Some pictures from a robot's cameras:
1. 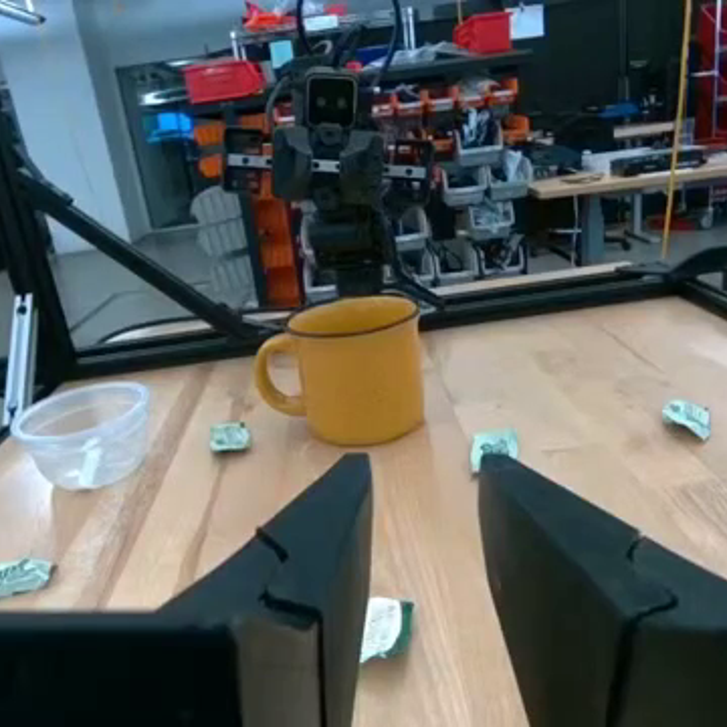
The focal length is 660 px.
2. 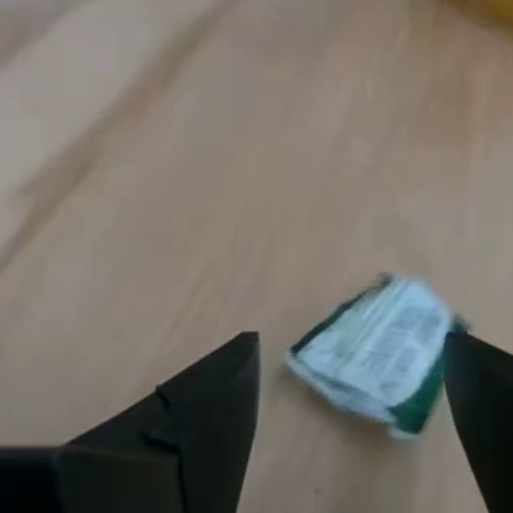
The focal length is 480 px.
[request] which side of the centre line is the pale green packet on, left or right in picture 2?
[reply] Right.
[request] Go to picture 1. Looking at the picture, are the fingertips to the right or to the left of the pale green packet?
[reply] Right.
